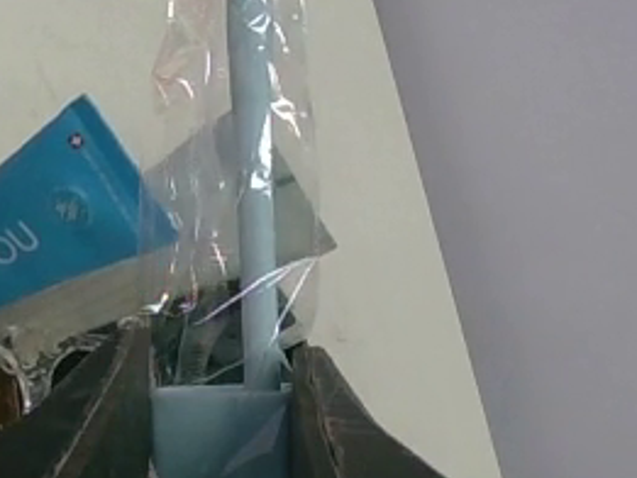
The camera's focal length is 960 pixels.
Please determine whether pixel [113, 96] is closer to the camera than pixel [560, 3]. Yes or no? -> yes
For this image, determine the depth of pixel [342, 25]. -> 80.3 centimeters
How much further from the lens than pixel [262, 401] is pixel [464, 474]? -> 58.2 centimeters
